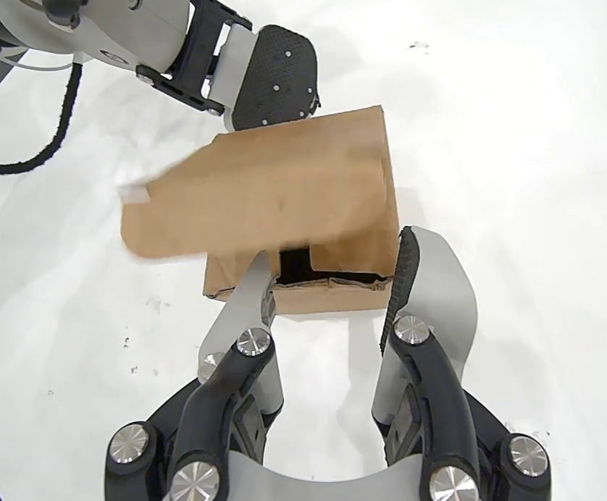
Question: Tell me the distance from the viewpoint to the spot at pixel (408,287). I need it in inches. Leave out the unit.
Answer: 3.9

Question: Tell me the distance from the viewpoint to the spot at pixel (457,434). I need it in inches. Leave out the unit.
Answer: 2.4

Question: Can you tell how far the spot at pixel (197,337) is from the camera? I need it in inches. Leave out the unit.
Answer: 9.5

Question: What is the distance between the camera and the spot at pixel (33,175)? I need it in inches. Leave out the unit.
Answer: 13.3

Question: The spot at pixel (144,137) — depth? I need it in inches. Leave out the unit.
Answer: 12.0

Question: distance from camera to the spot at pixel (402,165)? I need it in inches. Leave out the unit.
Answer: 8.9

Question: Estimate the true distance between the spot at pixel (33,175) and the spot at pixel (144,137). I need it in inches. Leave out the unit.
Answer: 4.8

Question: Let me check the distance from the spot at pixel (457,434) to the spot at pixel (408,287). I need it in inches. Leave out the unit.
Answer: 1.7

